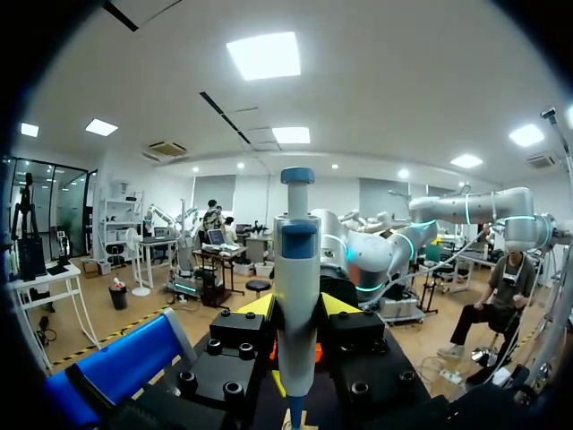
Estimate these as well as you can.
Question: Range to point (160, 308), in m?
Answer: Maybe 1.783 m.

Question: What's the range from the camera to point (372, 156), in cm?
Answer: About 357.3 cm from the camera.

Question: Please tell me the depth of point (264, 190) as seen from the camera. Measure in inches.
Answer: Roughly 205.4 in.

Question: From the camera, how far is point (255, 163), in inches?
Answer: Maybe 173.5 in.

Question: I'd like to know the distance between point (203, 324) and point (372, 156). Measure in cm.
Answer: I'd say 408.3 cm.

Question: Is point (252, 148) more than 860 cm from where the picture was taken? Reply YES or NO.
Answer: NO.

